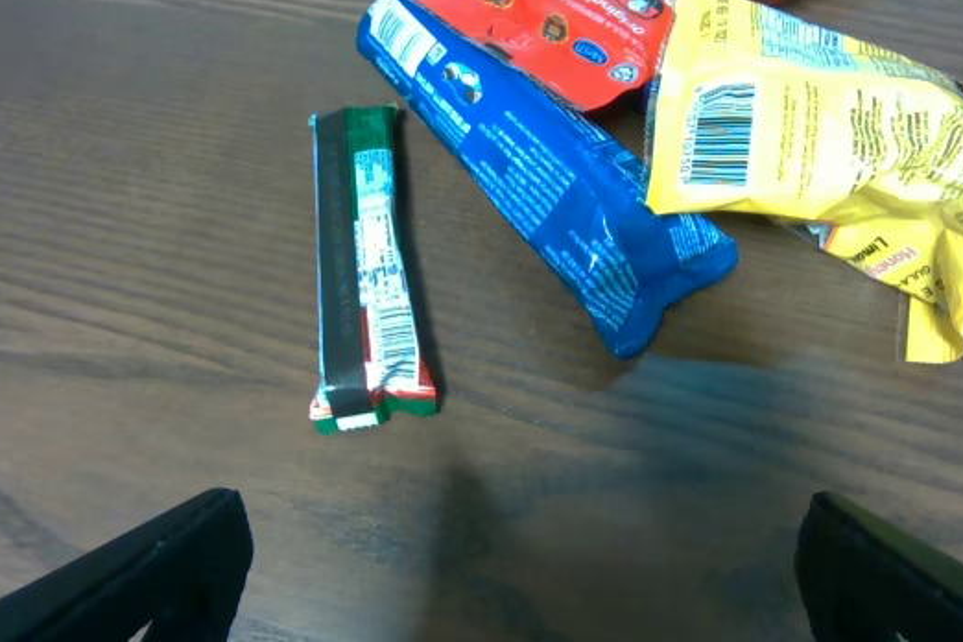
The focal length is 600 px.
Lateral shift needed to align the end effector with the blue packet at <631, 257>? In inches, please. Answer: Close to 1.4 in right.
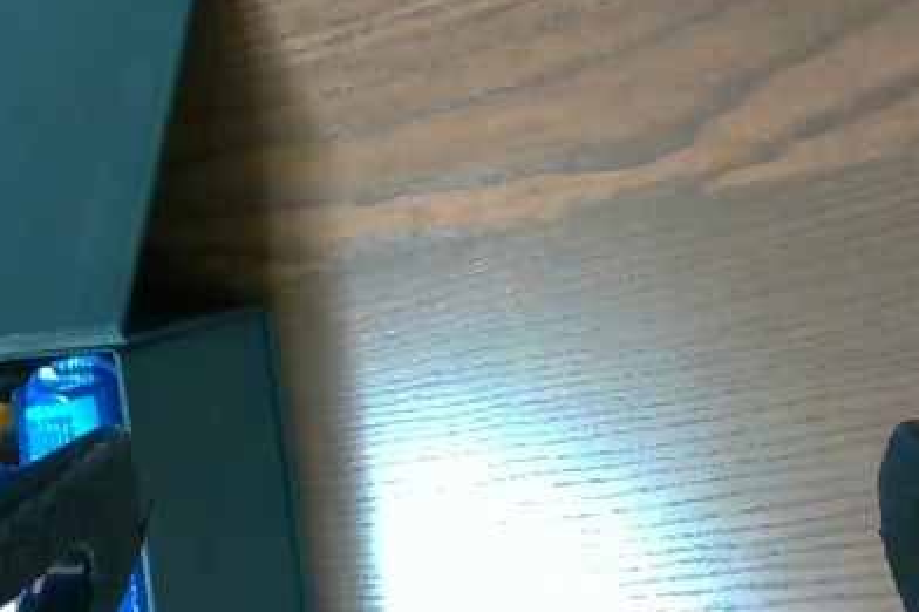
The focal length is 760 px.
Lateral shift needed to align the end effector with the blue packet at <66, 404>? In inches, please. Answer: Close to 5.0 in left.
